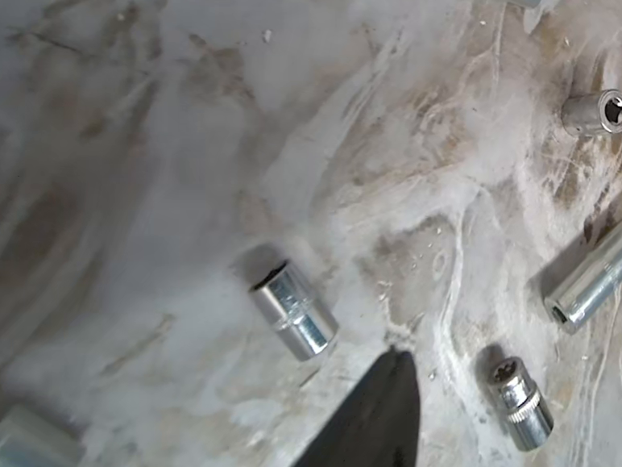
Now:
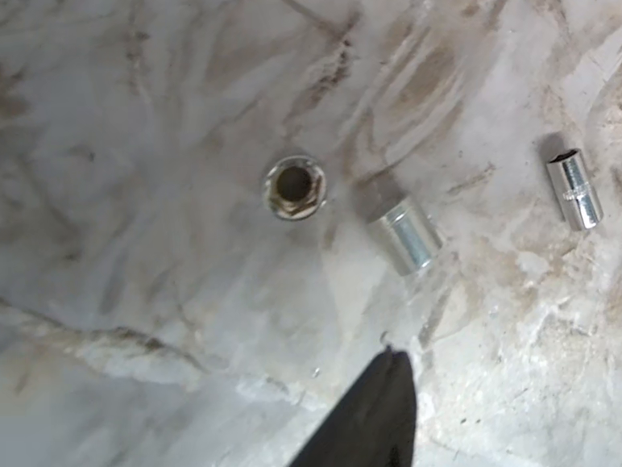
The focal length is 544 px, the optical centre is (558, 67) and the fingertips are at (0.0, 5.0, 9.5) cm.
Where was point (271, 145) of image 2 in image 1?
out of view
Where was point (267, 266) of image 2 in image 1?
out of view
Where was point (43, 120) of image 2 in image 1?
out of view
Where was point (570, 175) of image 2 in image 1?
[281, 298]
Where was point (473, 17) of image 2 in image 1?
[100, 136]
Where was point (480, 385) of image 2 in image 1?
out of view
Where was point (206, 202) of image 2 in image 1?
out of view
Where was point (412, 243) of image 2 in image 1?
out of view
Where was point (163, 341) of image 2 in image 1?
out of view
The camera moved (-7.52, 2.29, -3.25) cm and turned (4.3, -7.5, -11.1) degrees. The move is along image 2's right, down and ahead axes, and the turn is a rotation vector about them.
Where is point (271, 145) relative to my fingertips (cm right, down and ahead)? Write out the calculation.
Match in image 1: out of view, so can't triangulate
Estimated depth ~ 15.9 cm
Right of the camera ~ -8.4 cm
Down from the camera ~ 2.1 cm
Offset = (right, down, depth) - fingertips = (-8.4, 2.1, 15.9) - (0.0, 5.0, 9.5) = (-8.4, -2.9, 6.4) cm
Between the fingers? no
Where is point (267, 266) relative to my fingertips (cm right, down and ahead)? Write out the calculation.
Match in image 1: out of view, so can't triangulate
Estimated depth ~ 15.6 cm
Right of the camera ~ -8.3 cm
Down from the camera ~ 5.3 cm
Offset = (right, down, depth) - fingertips = (-8.3, 5.3, 15.6) - (0.0, 5.0, 9.5) = (-8.3, 0.3, 6.1) cm
Between the fingers? no
